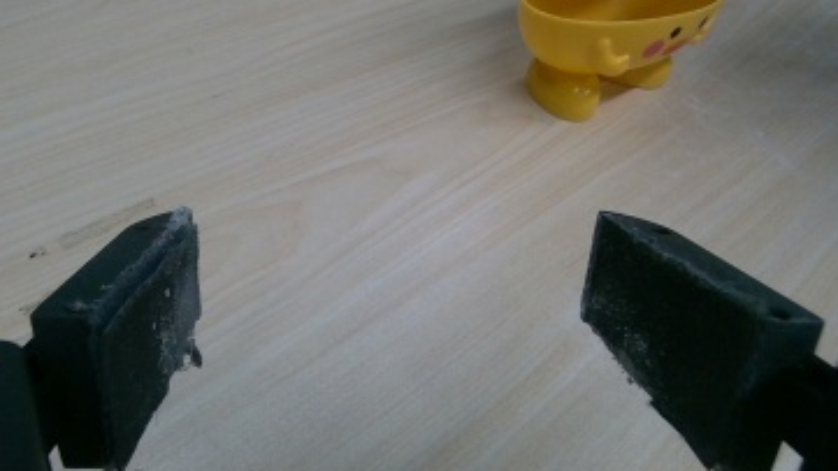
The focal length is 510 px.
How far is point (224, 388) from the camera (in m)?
0.17
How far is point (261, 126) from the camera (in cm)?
25.8
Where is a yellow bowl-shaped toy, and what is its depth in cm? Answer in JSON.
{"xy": [616, 8], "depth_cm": 28.6}
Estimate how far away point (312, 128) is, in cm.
25.8
